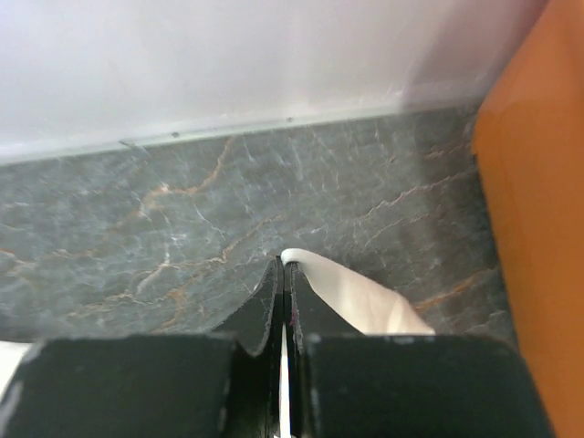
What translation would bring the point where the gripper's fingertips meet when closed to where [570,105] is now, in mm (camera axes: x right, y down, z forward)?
(129, -72, 11)

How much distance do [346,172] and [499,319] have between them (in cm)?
16.4

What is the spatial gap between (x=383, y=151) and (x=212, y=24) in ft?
0.55

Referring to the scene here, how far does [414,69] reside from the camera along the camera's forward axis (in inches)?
11.22

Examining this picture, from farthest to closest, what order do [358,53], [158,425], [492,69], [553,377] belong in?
1. [492,69]
2. [358,53]
3. [553,377]
4. [158,425]

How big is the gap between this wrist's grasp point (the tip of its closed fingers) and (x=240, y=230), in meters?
0.15

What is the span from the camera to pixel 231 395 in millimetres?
34

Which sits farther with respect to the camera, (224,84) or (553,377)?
(224,84)

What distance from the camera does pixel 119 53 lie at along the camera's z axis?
23.3 centimetres

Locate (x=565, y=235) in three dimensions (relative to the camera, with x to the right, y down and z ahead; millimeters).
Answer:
(136, 8, 175)

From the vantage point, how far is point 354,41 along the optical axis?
248 millimetres

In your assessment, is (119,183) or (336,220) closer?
(336,220)

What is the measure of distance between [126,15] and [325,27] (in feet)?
0.40

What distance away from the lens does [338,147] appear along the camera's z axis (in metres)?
0.31

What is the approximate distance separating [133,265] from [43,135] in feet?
0.47

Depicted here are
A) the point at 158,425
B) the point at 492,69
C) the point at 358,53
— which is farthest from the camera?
the point at 492,69

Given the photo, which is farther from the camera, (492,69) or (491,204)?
(492,69)

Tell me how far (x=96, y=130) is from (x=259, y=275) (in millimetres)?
194

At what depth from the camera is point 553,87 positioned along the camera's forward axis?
0.563ft

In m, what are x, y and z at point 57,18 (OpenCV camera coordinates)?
(-0.134, -0.116, 0.204)

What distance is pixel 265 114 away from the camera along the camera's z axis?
1.040 ft

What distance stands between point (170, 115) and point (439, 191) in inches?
9.32

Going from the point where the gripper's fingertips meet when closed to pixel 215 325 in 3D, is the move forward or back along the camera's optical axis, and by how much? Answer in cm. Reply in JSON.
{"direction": "forward", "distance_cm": 12.9}

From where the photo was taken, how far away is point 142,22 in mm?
212

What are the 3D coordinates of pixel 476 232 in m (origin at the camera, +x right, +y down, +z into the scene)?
(0.149, 0.010, 0.284)

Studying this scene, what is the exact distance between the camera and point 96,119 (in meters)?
0.30

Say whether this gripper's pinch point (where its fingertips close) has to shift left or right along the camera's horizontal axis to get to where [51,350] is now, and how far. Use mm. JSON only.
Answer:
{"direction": "left", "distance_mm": 20}
